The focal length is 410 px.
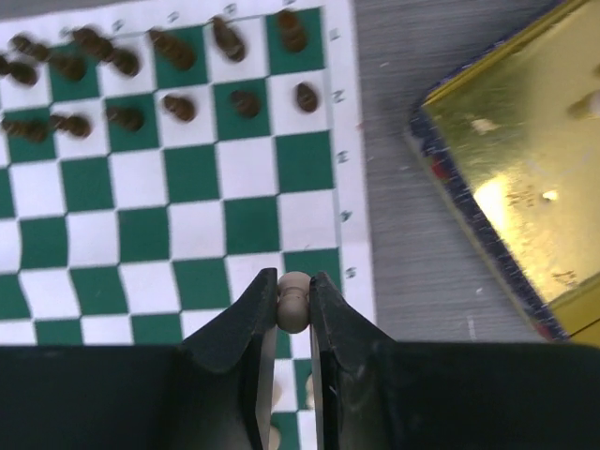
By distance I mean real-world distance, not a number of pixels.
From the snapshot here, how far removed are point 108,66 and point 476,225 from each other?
0.248 meters

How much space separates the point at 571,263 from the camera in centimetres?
24.3

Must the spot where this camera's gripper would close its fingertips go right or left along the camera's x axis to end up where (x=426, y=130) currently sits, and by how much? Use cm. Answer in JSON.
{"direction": "right", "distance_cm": 6.7}

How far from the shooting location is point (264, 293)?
11.3 centimetres

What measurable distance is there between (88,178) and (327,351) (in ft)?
0.825

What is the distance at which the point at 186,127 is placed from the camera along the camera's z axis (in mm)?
262

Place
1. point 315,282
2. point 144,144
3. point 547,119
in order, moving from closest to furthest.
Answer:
point 315,282
point 547,119
point 144,144

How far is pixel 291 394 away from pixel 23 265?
0.207m

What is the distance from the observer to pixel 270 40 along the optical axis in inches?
9.88

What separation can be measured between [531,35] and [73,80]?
28.3 centimetres

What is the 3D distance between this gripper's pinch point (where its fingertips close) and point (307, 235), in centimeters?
11.1

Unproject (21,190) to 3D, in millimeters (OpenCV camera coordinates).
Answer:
(-192, -24, 277)

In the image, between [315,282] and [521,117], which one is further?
[521,117]

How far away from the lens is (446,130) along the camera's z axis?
0.797 feet

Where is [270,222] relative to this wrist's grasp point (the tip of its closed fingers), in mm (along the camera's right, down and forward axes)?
(-16, -21, 112)

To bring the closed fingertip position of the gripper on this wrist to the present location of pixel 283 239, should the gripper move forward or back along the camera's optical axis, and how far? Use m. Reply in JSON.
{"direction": "forward", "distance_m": 0.112}

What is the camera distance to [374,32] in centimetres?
24.6

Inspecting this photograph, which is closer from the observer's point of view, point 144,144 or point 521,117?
point 521,117

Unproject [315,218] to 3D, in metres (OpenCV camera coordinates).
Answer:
(0.010, -0.004, 0.258)

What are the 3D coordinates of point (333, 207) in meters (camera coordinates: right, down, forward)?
(0.021, -0.011, 0.257)

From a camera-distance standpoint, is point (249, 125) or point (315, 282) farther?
point (249, 125)

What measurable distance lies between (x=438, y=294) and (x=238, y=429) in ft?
0.717

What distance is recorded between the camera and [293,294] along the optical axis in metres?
0.138

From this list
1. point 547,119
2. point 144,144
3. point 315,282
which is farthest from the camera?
point 144,144

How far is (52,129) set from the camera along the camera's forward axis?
270mm

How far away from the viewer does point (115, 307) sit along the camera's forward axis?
27.8 cm

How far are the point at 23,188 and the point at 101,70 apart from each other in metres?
0.098
